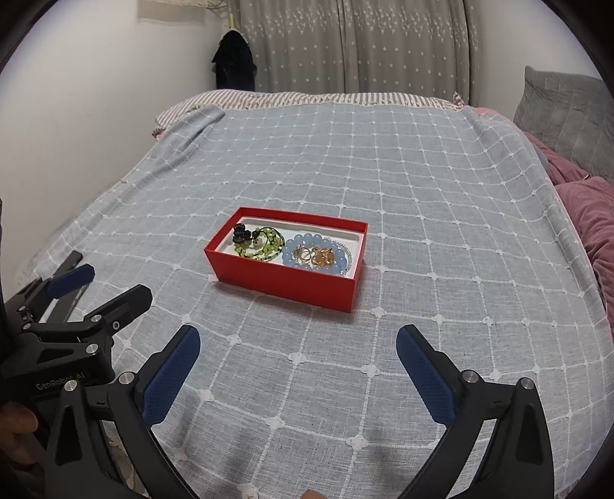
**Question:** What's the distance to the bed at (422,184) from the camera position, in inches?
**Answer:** Roughly 18.7 inches from the viewpoint.

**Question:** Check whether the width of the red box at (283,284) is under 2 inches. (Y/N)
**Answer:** N

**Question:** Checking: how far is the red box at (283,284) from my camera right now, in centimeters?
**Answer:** It's about 25.5 centimeters away.

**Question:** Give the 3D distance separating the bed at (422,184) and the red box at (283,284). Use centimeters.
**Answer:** Estimated: 42.4 centimeters.

